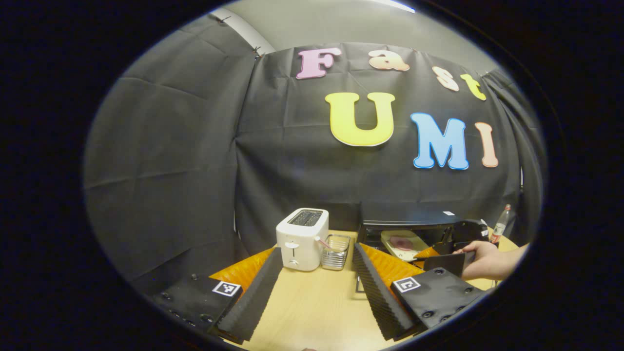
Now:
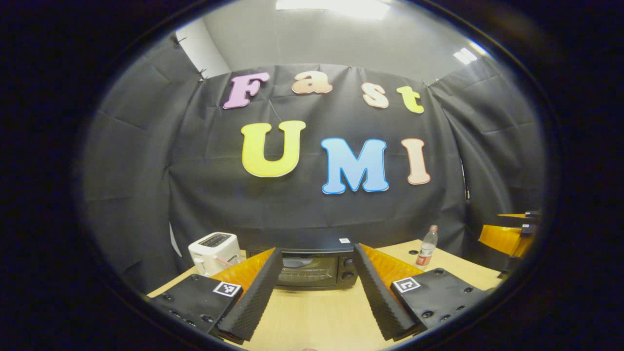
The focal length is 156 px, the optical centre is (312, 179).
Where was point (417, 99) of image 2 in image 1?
[478, 87]
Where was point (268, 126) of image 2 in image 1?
[356, 96]
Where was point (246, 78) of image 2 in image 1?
[315, 52]
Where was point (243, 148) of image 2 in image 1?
[330, 116]
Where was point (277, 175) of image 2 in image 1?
[372, 144]
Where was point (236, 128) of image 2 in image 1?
[317, 97]
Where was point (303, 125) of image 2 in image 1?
[392, 97]
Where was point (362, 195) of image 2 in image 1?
[447, 172]
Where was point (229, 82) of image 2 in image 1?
[295, 55]
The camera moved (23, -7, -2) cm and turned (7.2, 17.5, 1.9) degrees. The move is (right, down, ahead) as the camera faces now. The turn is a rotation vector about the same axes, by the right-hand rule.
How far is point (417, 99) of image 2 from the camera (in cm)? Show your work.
In image 1: (478, 87)
Lens distortion: too large to triangulate
Depth ≈ 87.0 cm
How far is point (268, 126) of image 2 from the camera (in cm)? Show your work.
In image 1: (356, 96)
Lens distortion: too large to triangulate
Depth ≈ 78.6 cm
